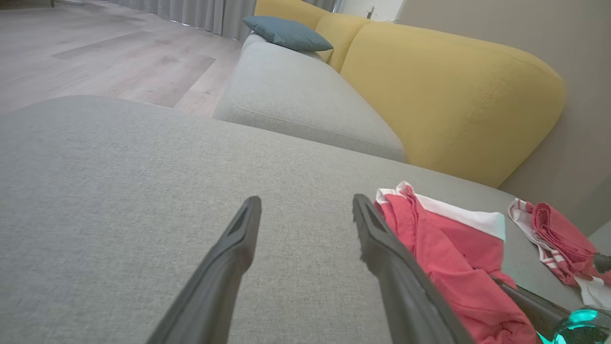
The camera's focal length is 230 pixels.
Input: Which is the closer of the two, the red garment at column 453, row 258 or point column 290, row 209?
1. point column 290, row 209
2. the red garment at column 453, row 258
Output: 2. the red garment at column 453, row 258
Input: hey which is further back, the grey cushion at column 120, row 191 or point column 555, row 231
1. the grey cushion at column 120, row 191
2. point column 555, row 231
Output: 2. point column 555, row 231
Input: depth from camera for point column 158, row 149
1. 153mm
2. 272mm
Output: 2. 272mm
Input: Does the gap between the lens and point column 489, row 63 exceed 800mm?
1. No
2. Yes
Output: 1. No
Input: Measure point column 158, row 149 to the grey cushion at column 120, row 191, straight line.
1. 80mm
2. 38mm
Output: 1. 80mm
